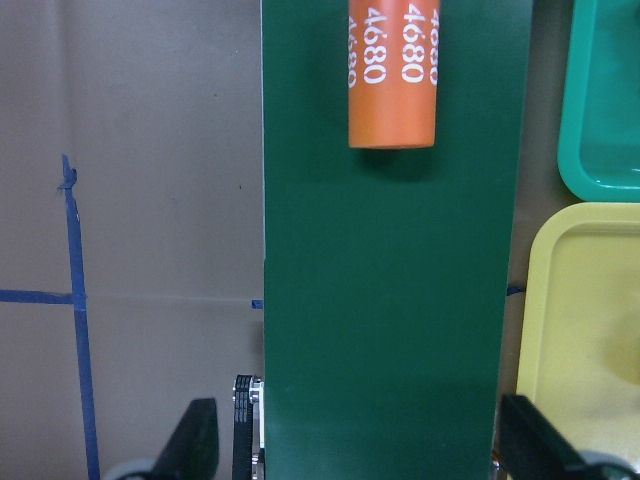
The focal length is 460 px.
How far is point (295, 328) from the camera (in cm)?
28.9
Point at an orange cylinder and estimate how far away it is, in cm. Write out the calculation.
Pixel: (394, 34)
Opposite edges: (348, 73), (437, 75)
Size in the image = √((437 - 348)² + (75 - 73)²) = 89 px
Actual size ≈ 4.5 cm
Depth = focal length × actual size / size in the image = 460 × 4.5 / 89 = 23.3 cm
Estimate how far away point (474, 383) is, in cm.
29.3
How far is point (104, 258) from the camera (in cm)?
36.1
